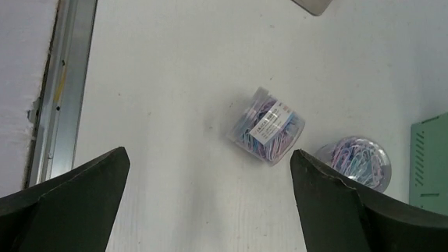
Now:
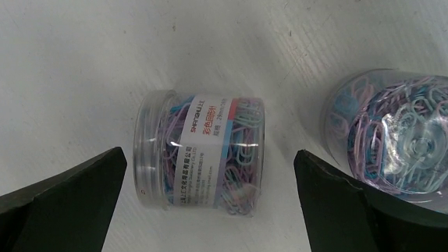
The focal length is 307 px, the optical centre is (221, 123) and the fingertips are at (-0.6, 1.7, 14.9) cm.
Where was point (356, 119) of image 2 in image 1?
[336, 148]
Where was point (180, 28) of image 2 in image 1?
[274, 81]
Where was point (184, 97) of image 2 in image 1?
[274, 100]
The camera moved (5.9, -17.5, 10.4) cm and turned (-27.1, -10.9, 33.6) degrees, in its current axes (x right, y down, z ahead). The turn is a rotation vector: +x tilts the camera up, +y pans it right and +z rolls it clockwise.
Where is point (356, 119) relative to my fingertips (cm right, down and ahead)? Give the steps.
Same point in image 1: (336, 148)
Lens distortion: small
Without the rotation = (336, 148) rotated by (27.1, 10.9, -33.6) degrees = (373, -110)
Parallax in y = -110 - 119 = -229 px
Pixels from centre = -110 - 123 = -233 px
Depth = (focal length * move down - pixels from centre * move ahead) / parallax = (307 * (-17.5) - (-233) * 10.4) / (-229) = (-5372.5 - (-2423.2)) / (-229) = -2949.3 / (-229) = 12.9 cm
Right of the camera = (x - centre x) * depth / focal length = (356 - 221) * 12.9 / 307 = 5.7 cm
Down from the camera = (y - centre y) * depth / focal length = (119 - 123) * 12.9 / 307 = -0.2 cm
From the fingertips = (right, down, depth) - fingertips = (5.7, -0.2, 12.9) - (-0.6, 1.7, 14.9) = (6.3, -1.9, -2.0) cm
Is that point where the fingertips would close? no
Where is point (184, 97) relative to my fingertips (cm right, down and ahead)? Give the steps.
Same point in image 1: (274, 100)
Lens distortion: small
Without the rotation = (274, 100) rotated by (27.1, 10.9, -33.6) degrees = (274, -116)
Parallax in y = -116 - 97 = -213 px
Pixels from centre = -116 - 123 = -239 px
Depth = (focal length * move down - pixels from centre * move ahead) / parallax = (307 * (-17.5) - (-239) * 10.4) / (-213) = (-5372.5 - (-2485.6)) / (-213) = -2886.9 / (-213) = 13.6 cm
Right of the camera = (x - centre x) * depth / focal length = (184 - 221) * 13.6 / 307 = -1.6 cm
Down from the camera = (y - centre y) * depth / focal length = (97 - 123) * 13.6 / 307 = -1.2 cm
From the fingertips = (right, down, depth) - fingertips = (-1.6, -1.2, 13.6) - (-0.6, 1.7, 14.9) = (-1.0, -2.9, -1.3) cm
Is that point where the fingertips would close? no
